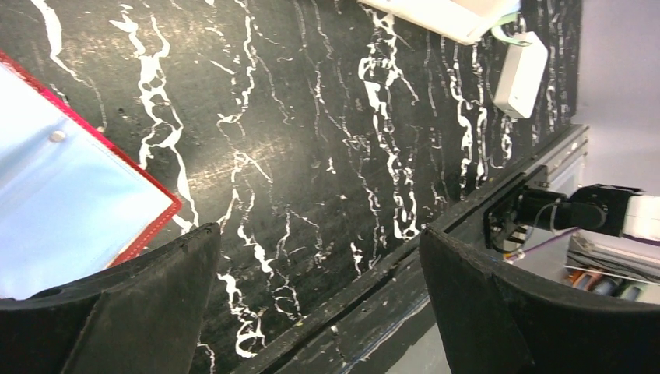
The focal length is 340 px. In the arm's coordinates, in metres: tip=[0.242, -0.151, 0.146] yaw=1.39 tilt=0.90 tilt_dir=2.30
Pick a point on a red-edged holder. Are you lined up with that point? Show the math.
Red-edged holder: pixel (70, 202)
Where the gripper would land if lowered straight down: (213, 184)
Gap right in the picture ≈ -0.086 m
Gap up in the picture ≈ 0.000 m
Picture right, in the arm's axes = (cos(yaw), sin(yaw)) = (cos(1.39), sin(1.39)) = (0.180, 0.984)
Picture up, in the arm's axes = (-sin(yaw), cos(yaw)) = (-0.984, 0.180)
Move = gap right × picture right + gap up × picture up = -0.086 × (0.180, 0.984) + 0.000 × (-0.984, 0.180) = (-0.015, -0.085) m
New position = tip + move = (0.242, -0.151) + (-0.015, -0.085) = (0.227, -0.236) m
Length of the move = √((-0.015)² + (-0.085)²) = 0.086 m
Lined up (within 0.02 m)? 0.086 ≥ 0.02, so no
